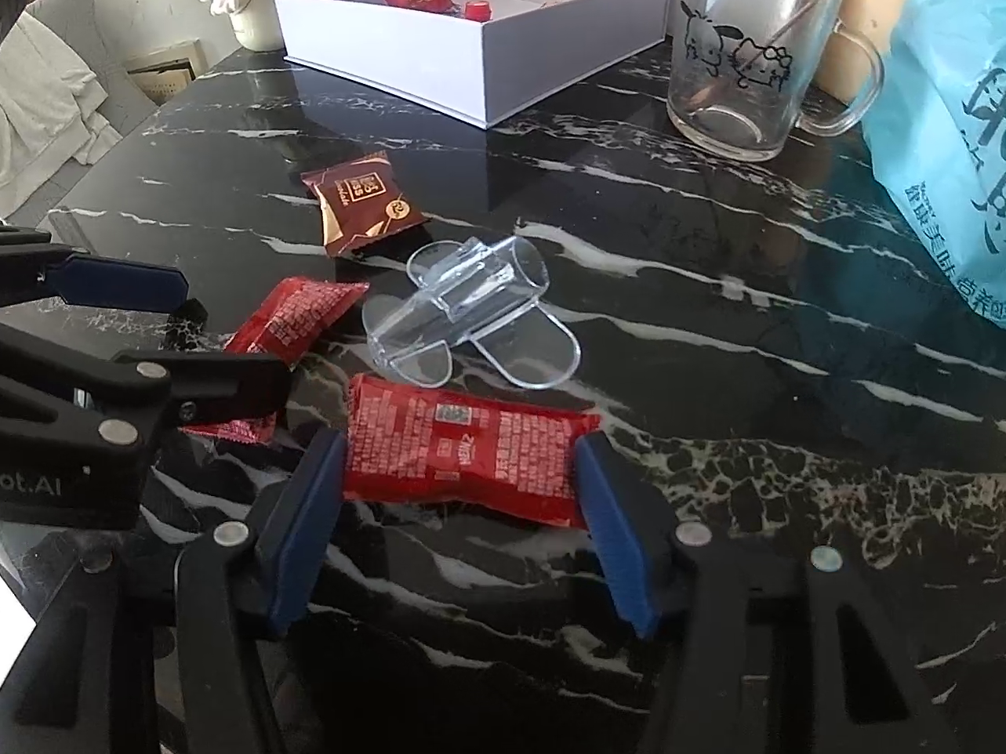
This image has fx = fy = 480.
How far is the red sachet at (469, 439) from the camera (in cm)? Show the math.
Actual size: about 2.8 cm
Endpoints: (461, 500), (475, 397)
Size in the image = sqrt((475 - 461)^2 + (500 - 397)^2) = 104 px
Depth = focal length * actual size / size in the image = 480 * 2.8 / 104 = 12.9 cm
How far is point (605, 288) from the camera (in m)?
0.167
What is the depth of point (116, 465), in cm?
6.1
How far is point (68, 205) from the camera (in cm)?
24.8
